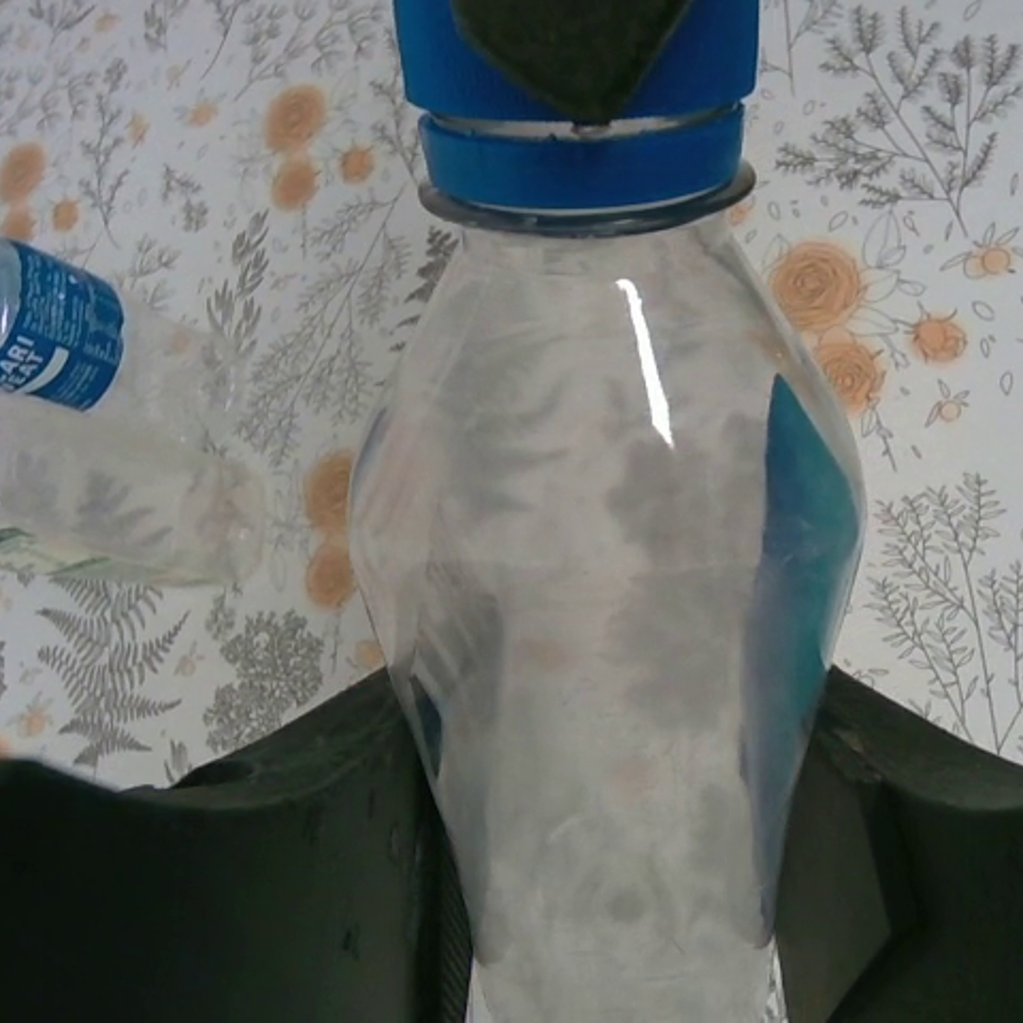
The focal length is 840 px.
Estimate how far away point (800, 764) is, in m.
0.093
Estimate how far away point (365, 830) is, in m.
0.074
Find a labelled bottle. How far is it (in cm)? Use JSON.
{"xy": [33, 325], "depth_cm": 32.5}
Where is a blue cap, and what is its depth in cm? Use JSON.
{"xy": [700, 79], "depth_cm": 6.3}
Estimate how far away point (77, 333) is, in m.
0.342
